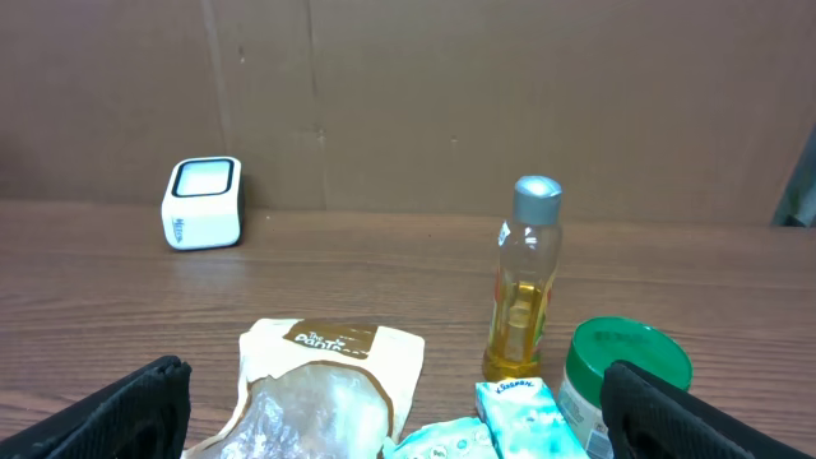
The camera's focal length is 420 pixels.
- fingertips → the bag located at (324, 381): 21 cm
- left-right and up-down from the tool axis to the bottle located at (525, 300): 8 cm right, then 9 cm down
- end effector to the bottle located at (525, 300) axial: 17 cm
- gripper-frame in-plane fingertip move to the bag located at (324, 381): 6 cm left, then 14 cm down
